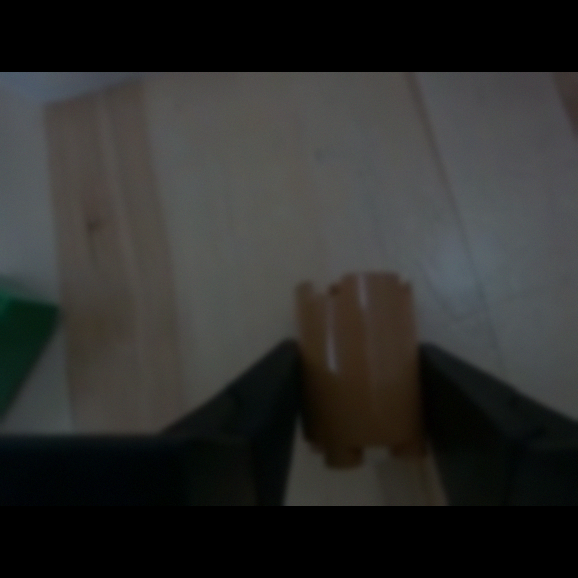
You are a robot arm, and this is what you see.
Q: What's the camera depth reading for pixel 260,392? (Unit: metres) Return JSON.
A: {"value_m": 0.075}
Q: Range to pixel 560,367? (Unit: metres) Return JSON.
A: {"value_m": 0.108}
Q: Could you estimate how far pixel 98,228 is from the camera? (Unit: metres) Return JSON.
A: {"value_m": 0.139}
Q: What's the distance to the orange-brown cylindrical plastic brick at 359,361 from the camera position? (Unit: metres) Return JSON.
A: {"value_m": 0.088}
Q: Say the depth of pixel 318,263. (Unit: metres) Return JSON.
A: {"value_m": 0.125}
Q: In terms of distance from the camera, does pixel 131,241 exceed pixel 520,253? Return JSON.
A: {"value": true}
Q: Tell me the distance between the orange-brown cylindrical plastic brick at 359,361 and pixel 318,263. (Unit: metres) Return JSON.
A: {"value_m": 0.045}
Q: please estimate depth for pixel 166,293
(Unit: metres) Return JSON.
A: {"value_m": 0.131}
